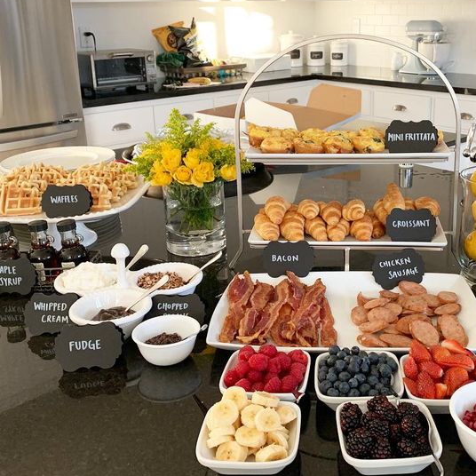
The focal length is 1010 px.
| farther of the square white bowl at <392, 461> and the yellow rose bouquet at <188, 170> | yellow rose bouquet |
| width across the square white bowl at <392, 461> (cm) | 11 |
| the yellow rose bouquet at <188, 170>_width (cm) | 20 |
